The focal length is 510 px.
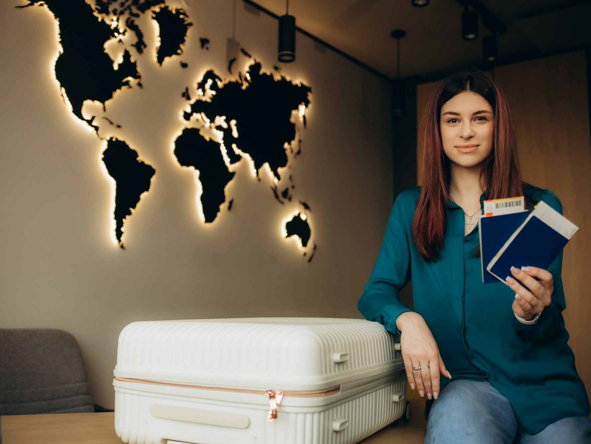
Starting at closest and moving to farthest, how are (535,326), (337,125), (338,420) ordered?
1. (338,420)
2. (535,326)
3. (337,125)

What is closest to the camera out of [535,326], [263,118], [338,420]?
[338,420]

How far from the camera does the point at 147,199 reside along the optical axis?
2.73 m

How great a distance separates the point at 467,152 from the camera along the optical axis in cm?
111

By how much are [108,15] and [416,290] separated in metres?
2.24

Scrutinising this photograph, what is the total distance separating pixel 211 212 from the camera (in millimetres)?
3069

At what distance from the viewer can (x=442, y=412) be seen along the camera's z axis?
872 millimetres

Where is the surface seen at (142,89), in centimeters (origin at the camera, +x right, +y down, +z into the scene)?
(-82, -71, 275)

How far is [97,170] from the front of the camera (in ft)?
8.23

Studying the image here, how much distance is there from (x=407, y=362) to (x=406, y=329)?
0.19 ft

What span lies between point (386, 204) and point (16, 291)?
336cm

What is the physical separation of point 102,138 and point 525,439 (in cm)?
226

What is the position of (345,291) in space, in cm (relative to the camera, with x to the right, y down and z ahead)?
(40, 55, 411)

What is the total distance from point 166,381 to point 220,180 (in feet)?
7.74

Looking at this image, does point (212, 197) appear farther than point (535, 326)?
Yes

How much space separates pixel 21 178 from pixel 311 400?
6.51 feet

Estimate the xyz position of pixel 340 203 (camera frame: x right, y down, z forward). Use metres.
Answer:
(0.36, -0.15, 4.15)

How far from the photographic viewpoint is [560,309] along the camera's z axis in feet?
3.29

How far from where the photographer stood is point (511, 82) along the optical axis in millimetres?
3959

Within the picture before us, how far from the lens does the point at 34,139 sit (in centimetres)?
230

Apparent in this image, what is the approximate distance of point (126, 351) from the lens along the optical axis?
2.89 ft
